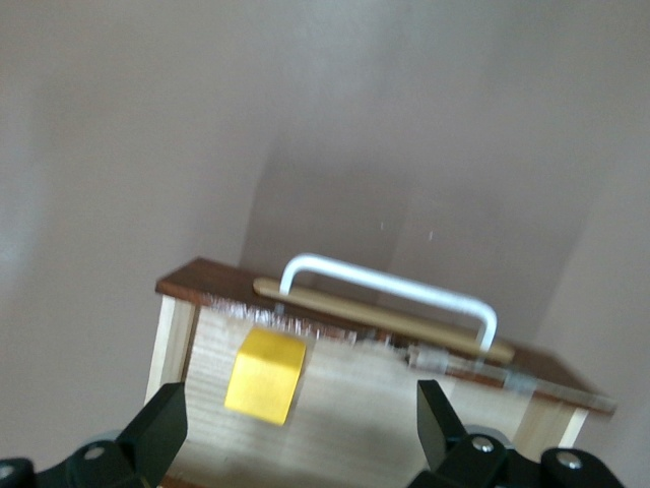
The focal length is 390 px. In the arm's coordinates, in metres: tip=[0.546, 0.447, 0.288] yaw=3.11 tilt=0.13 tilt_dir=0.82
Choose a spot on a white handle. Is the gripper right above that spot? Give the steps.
White handle: pixel (389, 284)
Going straight down, the gripper lands at: (337, 243)
Offset right in the image ≈ 0.046 m
Offset up in the image ≈ 0.001 m
Image right, in the arm's axes = (cos(yaw), sin(yaw)) = (cos(3.11), sin(3.11)) = (-1.000, 0.032)
Image up, in the arm's axes = (-sin(yaw), cos(yaw)) = (-0.032, -1.000)
Move = offset right × image right + offset up × image up = 0.046 × (-1.000, 0.032) + 0.001 × (-0.032, -1.000) = (-0.046, 0.000) m
New position = tip + move = (0.546, 0.447) + (-0.046, 0.000) = (0.500, 0.447) m
Length of the move = √((-0.046)² + 0.000²) = 0.046 m
Lined up (within 0.02 m)? 0.046 ≥ 0.02, so no
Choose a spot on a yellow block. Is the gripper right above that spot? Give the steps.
Yellow block: pixel (269, 358)
Going straight down, the gripper lands at: (337, 243)
Offset right in the image ≈ -0.044 m
Offset up in the image ≈ -0.054 m
Image right, in the arm's axes = (cos(yaw), sin(yaw)) = (cos(3.11), sin(3.11)) = (-1.000, 0.032)
Image up, in the arm's axes = (-sin(yaw), cos(yaw)) = (-0.032, -1.000)
Move = offset right × image right + offset up × image up = -0.044 × (-1.000, 0.032) + (-0.054) × (-0.032, -1.000) = (0.046, 0.053) m
New position = tip + move = (0.546, 0.447) + (0.046, 0.053) = (0.592, 0.500) m
Length of the move = √(0.046² + 0.053²) = 0.070 m
Lined up (within 0.02 m)? 0.070 ≥ 0.02, so no
